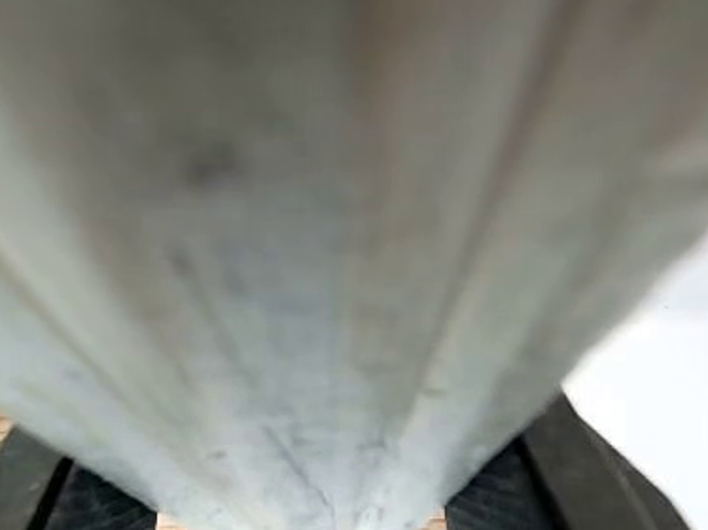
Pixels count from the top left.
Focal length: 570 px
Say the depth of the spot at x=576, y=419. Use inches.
2.8 in.
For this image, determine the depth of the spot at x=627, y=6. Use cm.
3.9 cm.
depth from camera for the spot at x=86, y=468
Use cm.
6.3 cm.
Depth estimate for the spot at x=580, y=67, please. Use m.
0.041 m.
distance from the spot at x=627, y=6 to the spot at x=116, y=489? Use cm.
7.1 cm.
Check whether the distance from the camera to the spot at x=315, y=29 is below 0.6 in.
Nope.
